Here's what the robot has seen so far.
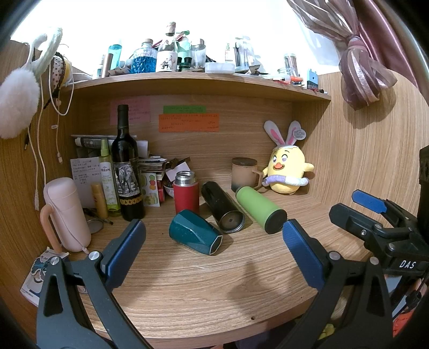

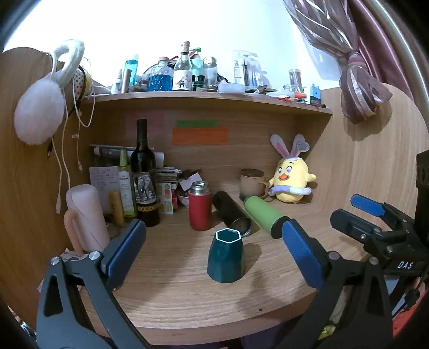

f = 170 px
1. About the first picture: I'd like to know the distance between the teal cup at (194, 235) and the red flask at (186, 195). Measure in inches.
It comes to 4.3 inches.
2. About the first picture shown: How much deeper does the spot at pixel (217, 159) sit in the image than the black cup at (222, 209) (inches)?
Roughly 9.4 inches farther from the camera.
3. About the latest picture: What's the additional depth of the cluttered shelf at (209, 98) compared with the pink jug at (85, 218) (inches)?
Depth difference is 4.5 inches.
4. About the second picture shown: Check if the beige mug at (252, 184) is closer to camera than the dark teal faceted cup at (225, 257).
no
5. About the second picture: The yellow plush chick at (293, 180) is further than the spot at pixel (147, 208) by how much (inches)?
Roughly 5.4 inches farther from the camera.
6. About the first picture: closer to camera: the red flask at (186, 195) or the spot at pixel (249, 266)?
The spot at pixel (249, 266) is in front.
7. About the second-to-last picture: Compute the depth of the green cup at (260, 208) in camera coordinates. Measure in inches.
Approximately 14.8 inches.
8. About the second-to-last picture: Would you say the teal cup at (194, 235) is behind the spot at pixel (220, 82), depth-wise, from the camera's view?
no
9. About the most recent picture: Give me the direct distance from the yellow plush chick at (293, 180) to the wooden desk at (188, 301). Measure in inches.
Around 20.1 inches.
